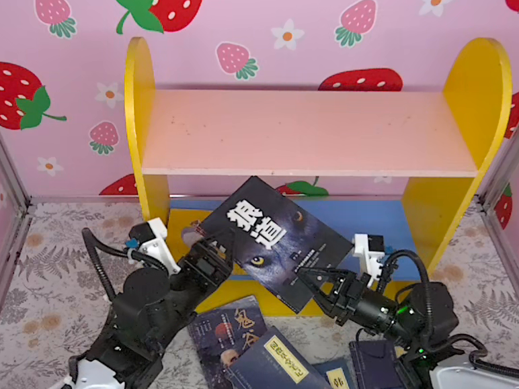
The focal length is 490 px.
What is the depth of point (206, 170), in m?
0.717
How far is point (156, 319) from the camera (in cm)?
61.1
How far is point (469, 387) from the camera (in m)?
0.605
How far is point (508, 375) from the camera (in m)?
0.562
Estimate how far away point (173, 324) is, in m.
0.661
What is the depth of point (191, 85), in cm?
104.6
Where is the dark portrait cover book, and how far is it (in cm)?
(220, 336), 97.8 cm
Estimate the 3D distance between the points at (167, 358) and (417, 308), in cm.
50.7
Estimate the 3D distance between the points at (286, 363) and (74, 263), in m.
0.535
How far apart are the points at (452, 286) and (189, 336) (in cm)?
58.6
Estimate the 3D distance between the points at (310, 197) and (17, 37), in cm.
76.0
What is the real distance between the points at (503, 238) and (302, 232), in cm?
70.6
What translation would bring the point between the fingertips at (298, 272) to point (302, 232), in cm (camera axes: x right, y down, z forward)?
1.0, -6.5, 2.7
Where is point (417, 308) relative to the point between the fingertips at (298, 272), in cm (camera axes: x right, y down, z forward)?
13.9, 4.0, -12.9
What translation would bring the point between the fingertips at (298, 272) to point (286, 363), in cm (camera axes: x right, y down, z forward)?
-0.5, 17.7, 13.5
